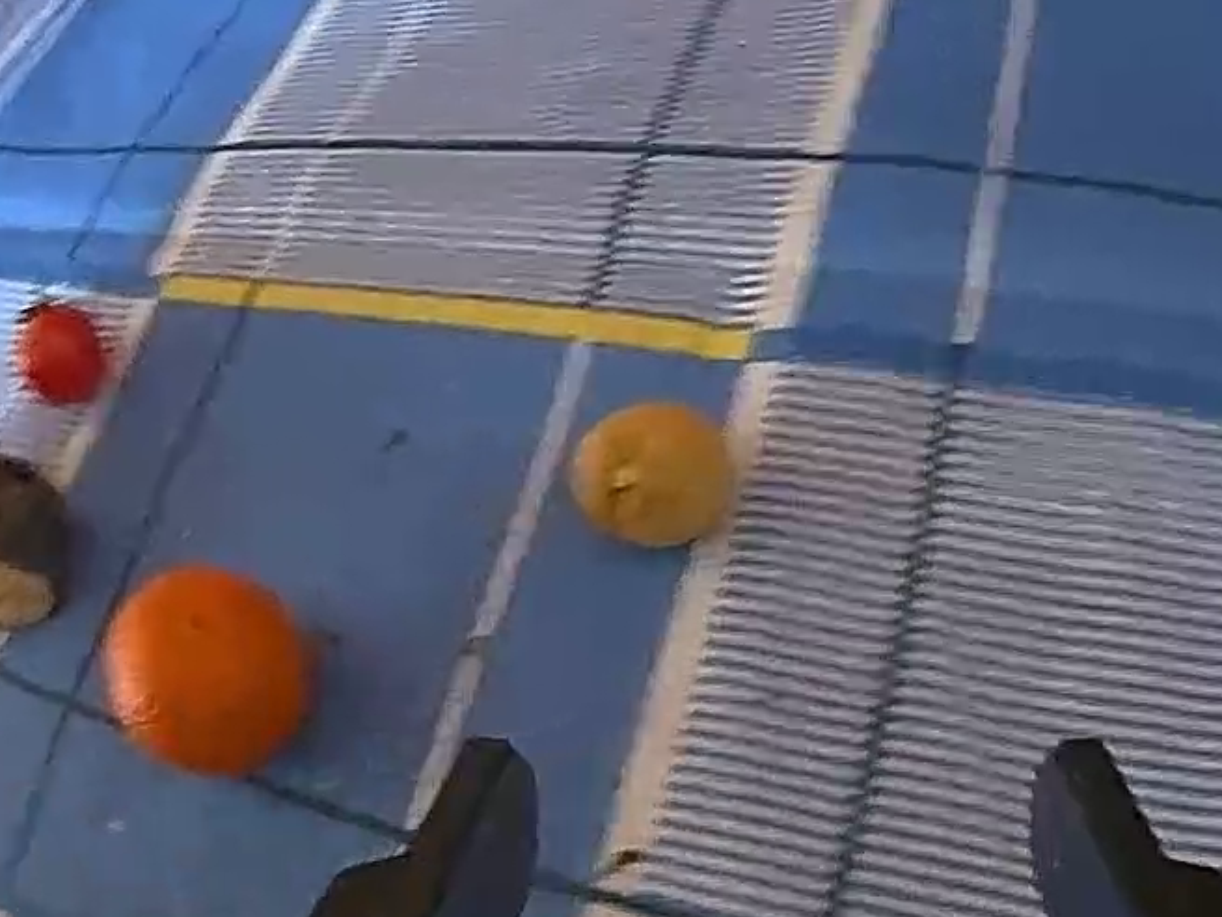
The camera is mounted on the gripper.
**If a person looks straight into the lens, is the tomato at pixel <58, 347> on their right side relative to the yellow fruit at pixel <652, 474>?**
yes

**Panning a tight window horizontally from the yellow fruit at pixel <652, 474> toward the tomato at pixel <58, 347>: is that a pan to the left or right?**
left

